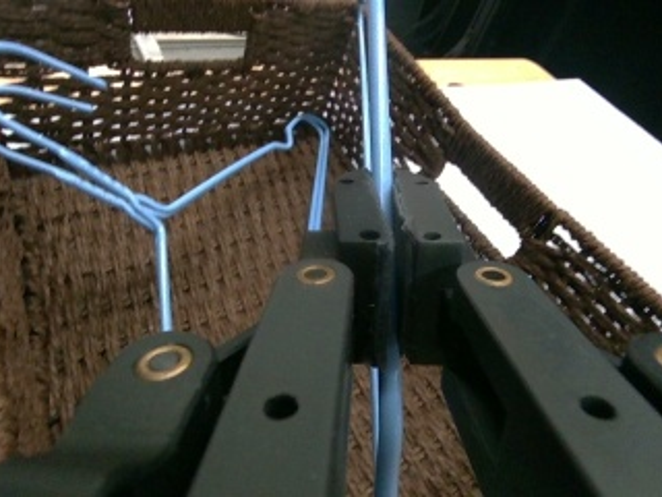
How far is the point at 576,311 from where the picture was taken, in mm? 246 millimeters
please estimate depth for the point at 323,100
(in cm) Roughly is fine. 41 centimeters
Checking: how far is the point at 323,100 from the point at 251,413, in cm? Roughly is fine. 39 centimeters
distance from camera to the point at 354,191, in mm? 107 millimeters
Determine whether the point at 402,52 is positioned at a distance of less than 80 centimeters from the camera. yes
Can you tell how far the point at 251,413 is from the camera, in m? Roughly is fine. 0.05 meters
